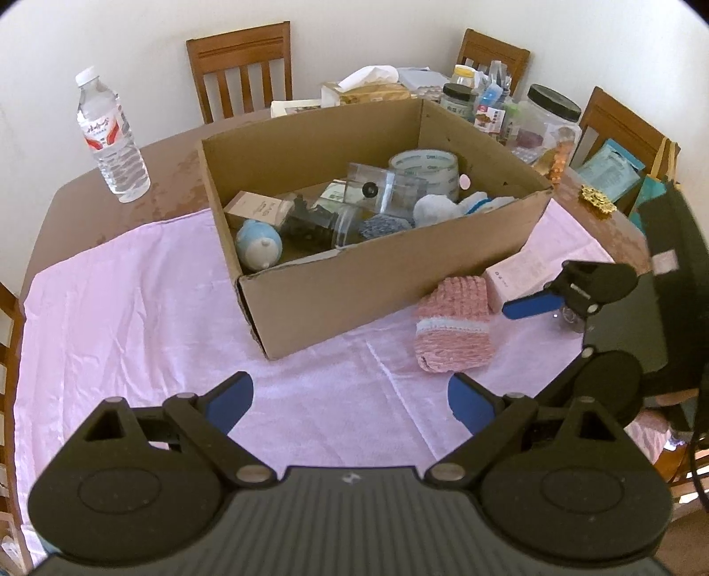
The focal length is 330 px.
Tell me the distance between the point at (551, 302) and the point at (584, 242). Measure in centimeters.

24.4cm.

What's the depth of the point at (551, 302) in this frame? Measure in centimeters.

22.4cm.

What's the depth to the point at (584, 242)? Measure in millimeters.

376mm.

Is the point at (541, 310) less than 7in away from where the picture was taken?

No.

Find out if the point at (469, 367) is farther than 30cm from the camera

No.

